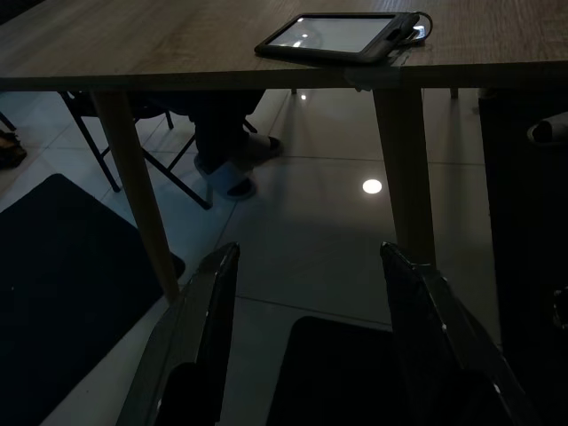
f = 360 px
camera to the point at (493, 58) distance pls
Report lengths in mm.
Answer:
Approx. 185 mm.
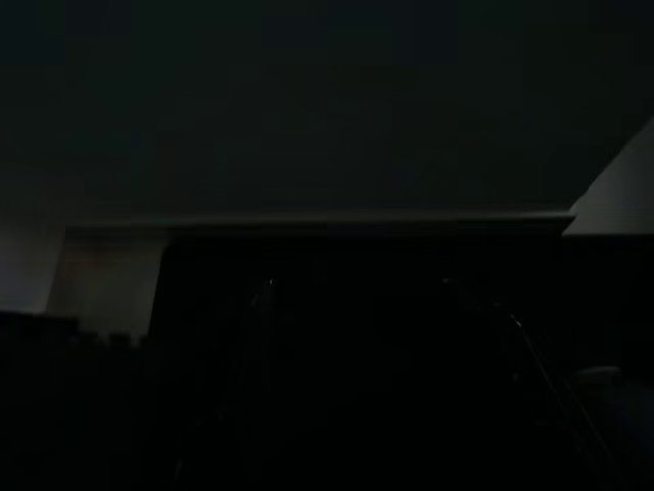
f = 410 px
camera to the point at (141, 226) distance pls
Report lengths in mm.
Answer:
Approx. 839 mm.
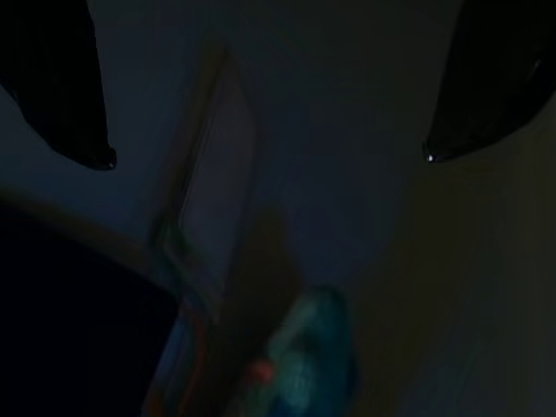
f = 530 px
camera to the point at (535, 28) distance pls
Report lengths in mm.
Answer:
Approx. 78 mm.
